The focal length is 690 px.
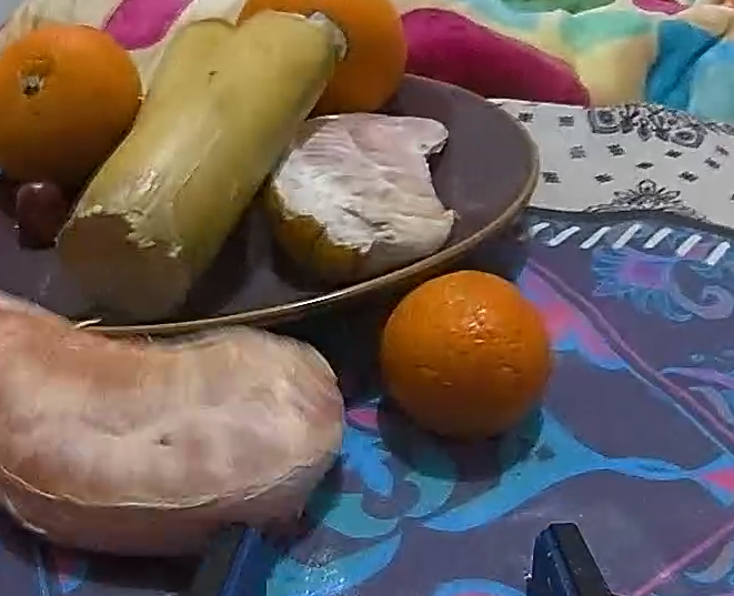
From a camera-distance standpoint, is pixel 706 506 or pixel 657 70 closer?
pixel 706 506

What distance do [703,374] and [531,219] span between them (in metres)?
0.081

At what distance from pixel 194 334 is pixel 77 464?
38 mm

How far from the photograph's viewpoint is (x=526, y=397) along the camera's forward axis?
136 millimetres

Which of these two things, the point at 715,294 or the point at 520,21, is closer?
the point at 715,294

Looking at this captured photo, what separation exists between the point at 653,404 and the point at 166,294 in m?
0.115

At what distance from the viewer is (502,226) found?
6.70 inches

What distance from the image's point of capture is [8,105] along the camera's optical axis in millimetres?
209

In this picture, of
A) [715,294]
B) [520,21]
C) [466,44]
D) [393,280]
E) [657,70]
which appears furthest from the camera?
[520,21]

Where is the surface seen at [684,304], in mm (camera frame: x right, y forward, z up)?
(88, 178, 0)

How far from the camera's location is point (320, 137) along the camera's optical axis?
0.204 m

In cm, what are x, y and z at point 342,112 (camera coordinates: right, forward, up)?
(-0.9, 24.5, 6.8)

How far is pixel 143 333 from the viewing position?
0.143m

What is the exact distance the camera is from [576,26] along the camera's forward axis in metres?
0.516

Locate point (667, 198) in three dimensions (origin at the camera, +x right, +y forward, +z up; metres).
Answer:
(0.101, 0.217, 0.036)

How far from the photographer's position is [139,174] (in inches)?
5.86

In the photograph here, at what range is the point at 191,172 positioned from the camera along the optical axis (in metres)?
0.153

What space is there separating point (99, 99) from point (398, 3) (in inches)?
12.10

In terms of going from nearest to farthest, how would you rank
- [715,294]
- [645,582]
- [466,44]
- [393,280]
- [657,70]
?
[645,582], [393,280], [715,294], [466,44], [657,70]

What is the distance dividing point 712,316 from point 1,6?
1736 millimetres

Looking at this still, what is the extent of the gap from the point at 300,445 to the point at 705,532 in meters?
0.082

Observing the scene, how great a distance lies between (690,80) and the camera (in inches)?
18.45

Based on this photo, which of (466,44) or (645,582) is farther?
(466,44)
